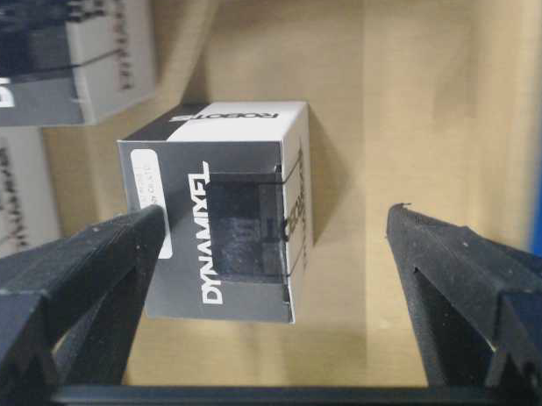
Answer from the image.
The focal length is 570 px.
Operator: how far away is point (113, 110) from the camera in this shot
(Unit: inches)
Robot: The camera is 7 in from point (113, 110).
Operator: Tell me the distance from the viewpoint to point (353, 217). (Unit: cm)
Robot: Roughly 21 cm from the viewpoint.
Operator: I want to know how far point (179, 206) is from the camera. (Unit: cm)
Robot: It's roughly 16 cm from the lens.
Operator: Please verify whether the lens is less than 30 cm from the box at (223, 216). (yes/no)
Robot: Yes
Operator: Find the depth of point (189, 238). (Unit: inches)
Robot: About 6 in.
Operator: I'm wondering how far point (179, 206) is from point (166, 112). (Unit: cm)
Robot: That's roughly 6 cm.
